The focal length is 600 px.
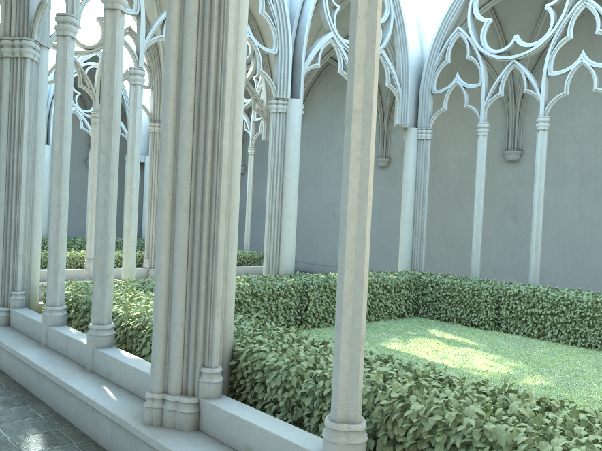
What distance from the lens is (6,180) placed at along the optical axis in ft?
25.7

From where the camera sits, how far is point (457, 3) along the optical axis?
12.8 m

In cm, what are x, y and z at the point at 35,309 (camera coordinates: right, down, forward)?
(-360, 114, 817)

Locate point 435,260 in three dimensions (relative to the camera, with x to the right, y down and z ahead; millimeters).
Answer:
(4051, 1047, 18165)

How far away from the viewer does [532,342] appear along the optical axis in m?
9.91

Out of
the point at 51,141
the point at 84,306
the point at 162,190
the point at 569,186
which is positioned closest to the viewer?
the point at 162,190

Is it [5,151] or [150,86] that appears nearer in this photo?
[5,151]

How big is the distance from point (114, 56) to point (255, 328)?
291 cm

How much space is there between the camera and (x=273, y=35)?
423 inches

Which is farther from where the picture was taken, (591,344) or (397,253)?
(397,253)

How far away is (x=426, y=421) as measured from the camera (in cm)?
335

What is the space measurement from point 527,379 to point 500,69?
11066mm

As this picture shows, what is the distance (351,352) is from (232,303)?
1623 millimetres

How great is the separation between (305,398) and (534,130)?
1374 centimetres

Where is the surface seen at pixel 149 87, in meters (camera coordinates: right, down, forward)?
(-3.58, -3.26, 14.30)

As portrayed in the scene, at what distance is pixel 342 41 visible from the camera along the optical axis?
11775mm

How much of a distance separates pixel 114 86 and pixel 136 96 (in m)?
3.43

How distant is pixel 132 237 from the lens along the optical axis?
910 cm

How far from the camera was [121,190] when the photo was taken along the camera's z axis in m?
27.2

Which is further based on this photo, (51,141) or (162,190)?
(51,141)

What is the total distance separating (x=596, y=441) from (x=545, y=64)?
389 inches

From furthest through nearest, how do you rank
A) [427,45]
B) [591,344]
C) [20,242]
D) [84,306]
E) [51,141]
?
[51,141], [427,45], [591,344], [20,242], [84,306]

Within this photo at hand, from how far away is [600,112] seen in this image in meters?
14.7
